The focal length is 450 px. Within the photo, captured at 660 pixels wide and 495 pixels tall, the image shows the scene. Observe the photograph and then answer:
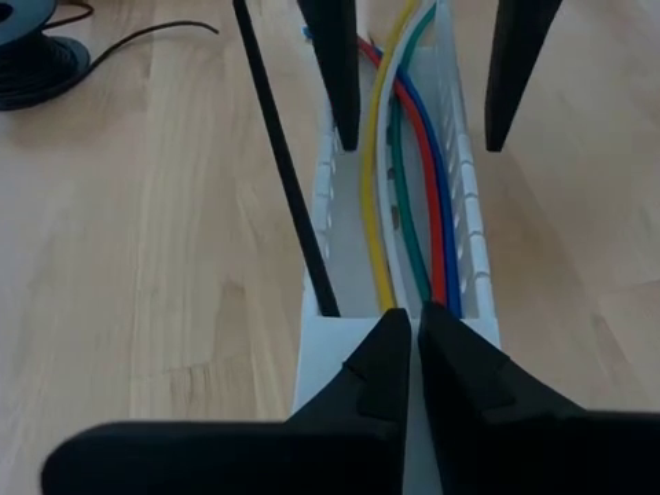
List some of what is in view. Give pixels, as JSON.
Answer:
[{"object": "cables", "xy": [421, 277]}, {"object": "thin black strand", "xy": [288, 164]}]

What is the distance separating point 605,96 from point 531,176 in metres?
0.070

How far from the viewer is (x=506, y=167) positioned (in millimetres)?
196

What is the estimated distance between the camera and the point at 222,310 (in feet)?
0.566

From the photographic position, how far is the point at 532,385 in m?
0.063

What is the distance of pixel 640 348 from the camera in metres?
0.147

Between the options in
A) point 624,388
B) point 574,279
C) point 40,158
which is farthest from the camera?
point 40,158

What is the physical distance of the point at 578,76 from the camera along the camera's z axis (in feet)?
0.727

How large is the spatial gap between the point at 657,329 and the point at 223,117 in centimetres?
21.0

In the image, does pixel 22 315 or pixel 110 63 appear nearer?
pixel 22 315

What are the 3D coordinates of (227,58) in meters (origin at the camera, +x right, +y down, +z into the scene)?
(-0.055, -0.104, 0.250)

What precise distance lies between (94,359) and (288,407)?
0.242 ft

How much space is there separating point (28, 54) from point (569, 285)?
0.283 meters

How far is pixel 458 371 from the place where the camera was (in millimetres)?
70

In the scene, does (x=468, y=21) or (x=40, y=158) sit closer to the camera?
(x=40, y=158)

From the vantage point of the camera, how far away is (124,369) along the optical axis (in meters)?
0.164

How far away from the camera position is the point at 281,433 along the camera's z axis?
0.114 ft

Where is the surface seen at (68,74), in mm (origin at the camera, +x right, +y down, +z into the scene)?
(-139, -92, 251)
